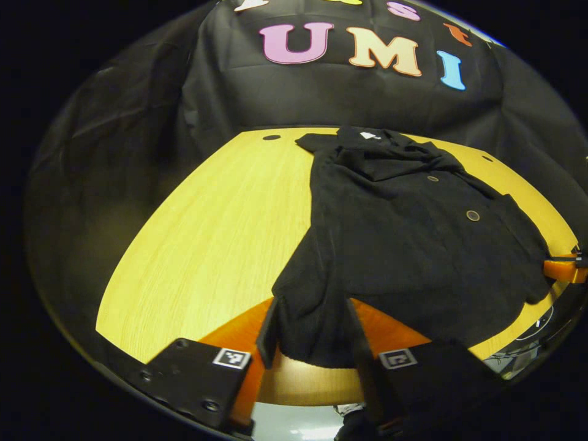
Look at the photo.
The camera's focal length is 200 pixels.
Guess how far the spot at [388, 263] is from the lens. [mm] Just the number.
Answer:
150
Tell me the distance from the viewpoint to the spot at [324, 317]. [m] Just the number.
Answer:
0.120
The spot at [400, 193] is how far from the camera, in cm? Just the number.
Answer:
22.1
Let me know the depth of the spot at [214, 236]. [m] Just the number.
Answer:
0.196
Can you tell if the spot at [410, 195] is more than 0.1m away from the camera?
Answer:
Yes
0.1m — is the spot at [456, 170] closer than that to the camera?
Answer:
No
